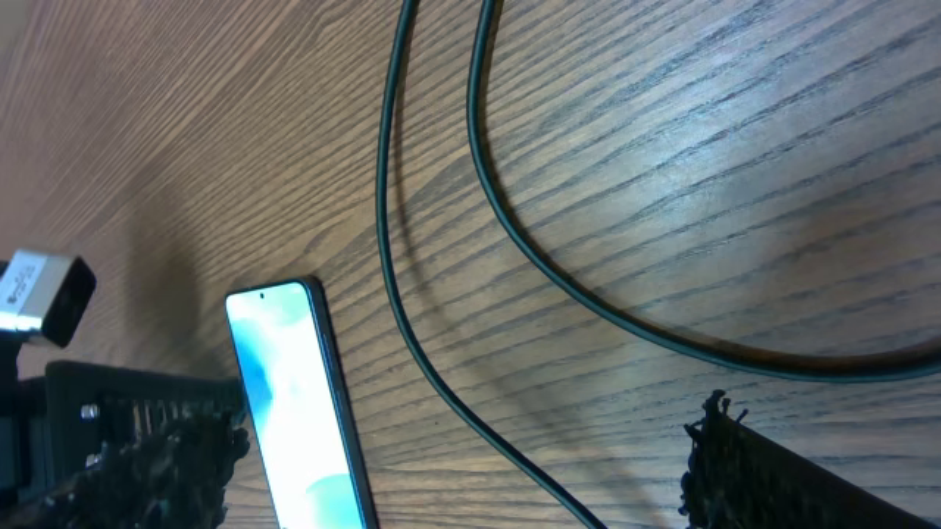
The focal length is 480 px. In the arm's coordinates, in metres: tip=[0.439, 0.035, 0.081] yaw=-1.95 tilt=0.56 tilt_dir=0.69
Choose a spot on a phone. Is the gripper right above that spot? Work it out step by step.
Phone: pixel (280, 321)
Where the gripper would land: (588, 322)
Error right in the image: about -0.158 m
Error up in the image: about -0.022 m
Image right, in the arm's axes = (cos(yaw), sin(yaw)) = (cos(-1.95), sin(-1.95)) = (-0.370, -0.929)
Image up, in the arm's axes = (-sin(yaw), cos(yaw)) = (0.929, -0.370)
Move = error right * image right + error up * image up = -0.158 * (-0.370, -0.929) + (-0.022) * (0.929, -0.370) = (0.038, 0.155) m
Target = tip + move = (0.439, 0.035) + (0.038, 0.155) = (0.477, 0.190) m
Length of the move = sqrt(0.038^2 + 0.155^2) = 0.160 m
Lined up (within 0.02 m)? 0.160 >= 0.02, so no
